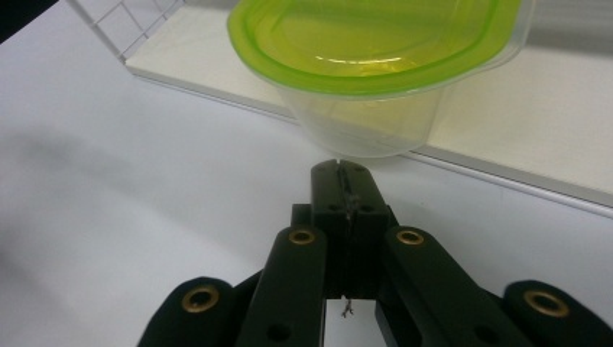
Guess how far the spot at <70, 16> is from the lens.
About 34.0 centimetres.
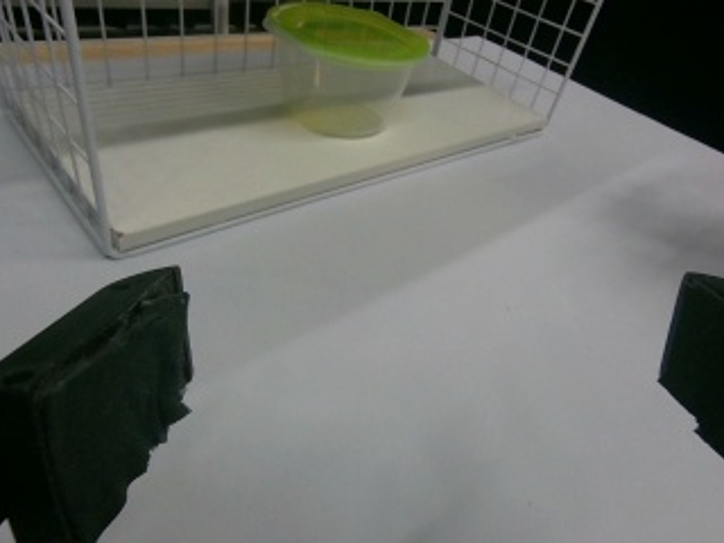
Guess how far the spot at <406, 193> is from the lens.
About 33.4 centimetres.
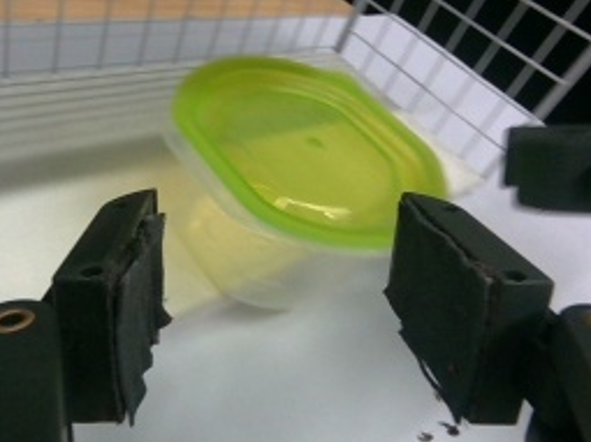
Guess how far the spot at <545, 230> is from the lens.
About 36.6 centimetres.
